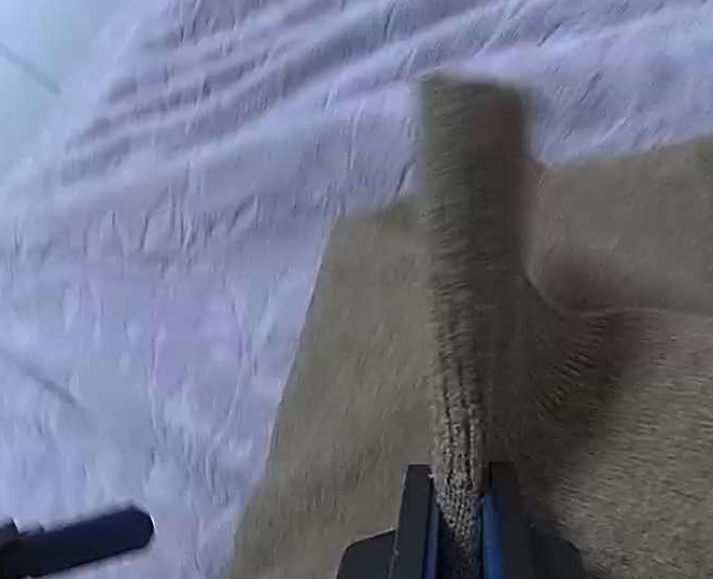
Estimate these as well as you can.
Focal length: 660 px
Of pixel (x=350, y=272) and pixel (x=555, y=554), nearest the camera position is pixel (x=555, y=554).
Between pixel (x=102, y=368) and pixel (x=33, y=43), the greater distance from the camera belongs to pixel (x=33, y=43).
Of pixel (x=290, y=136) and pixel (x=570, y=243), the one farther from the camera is pixel (x=290, y=136).
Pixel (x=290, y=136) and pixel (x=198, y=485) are 182mm apart.
